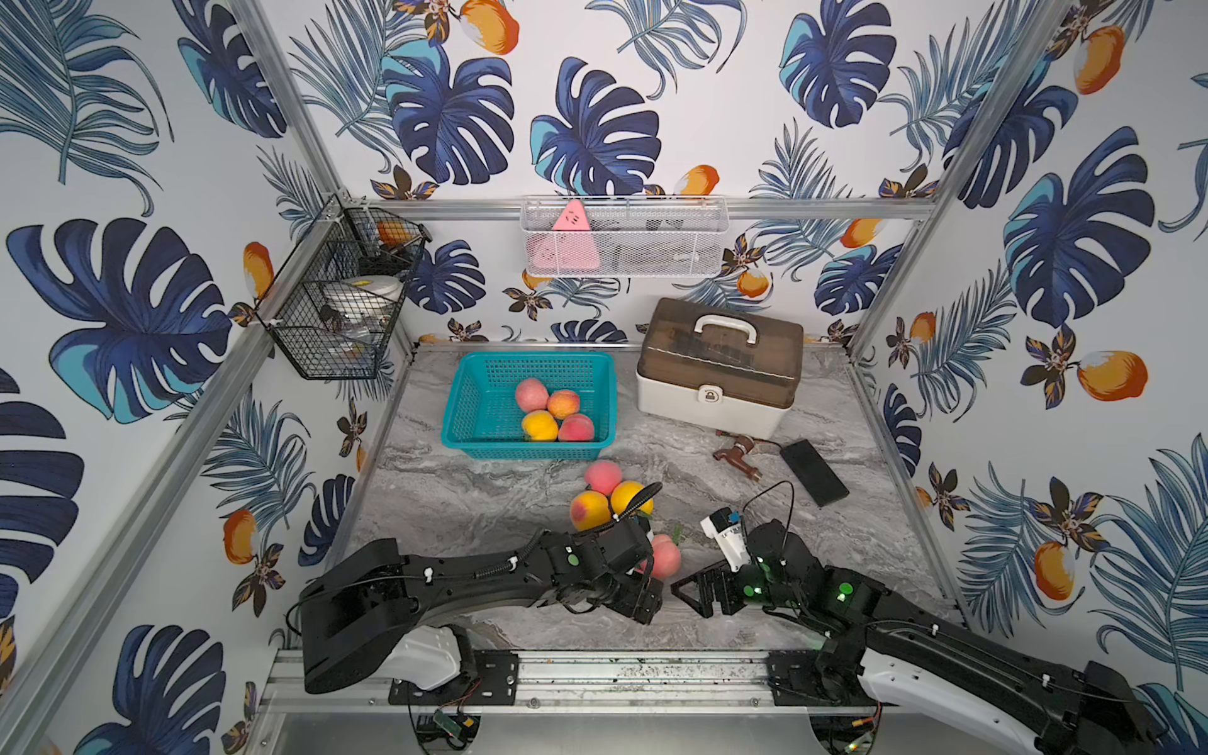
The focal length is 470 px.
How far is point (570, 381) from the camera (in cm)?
112.6
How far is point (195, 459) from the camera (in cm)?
58.3
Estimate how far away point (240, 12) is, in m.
0.695
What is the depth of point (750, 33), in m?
0.737
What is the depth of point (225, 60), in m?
0.685
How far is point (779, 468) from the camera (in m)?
1.019
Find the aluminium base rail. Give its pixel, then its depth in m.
(489, 681), 0.752 m
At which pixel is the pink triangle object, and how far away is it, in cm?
(570, 245), 90.9 cm
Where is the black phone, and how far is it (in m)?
(821, 480), 0.982 m
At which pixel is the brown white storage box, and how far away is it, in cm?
(733, 369), 91.5 cm
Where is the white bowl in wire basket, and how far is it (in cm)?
(360, 297), 81.1 cm
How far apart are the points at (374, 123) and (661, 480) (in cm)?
86.8
